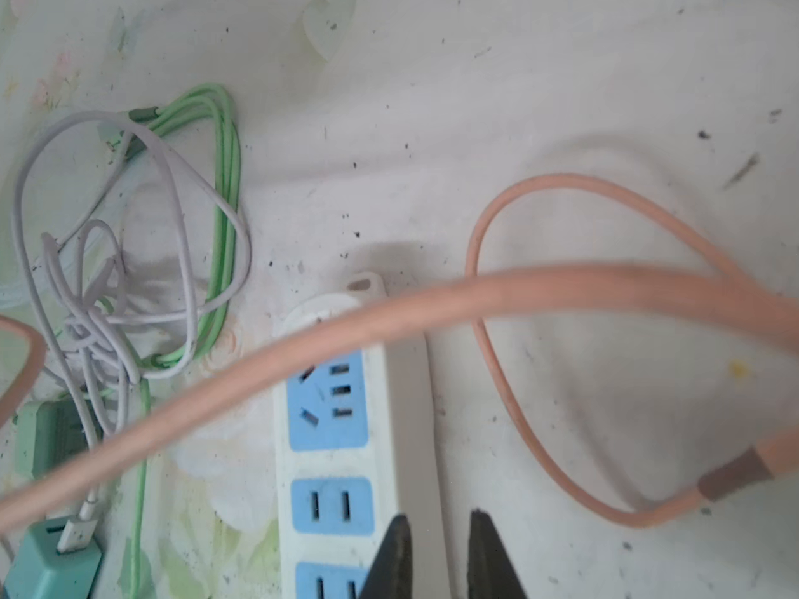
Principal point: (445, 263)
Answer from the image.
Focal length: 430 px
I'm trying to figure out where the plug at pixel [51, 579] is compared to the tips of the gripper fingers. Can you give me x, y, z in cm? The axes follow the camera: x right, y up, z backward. (-19.9, -8.7, -12.5)
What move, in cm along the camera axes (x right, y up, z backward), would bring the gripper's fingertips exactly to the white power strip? (-2.7, 1.6, -4.1)
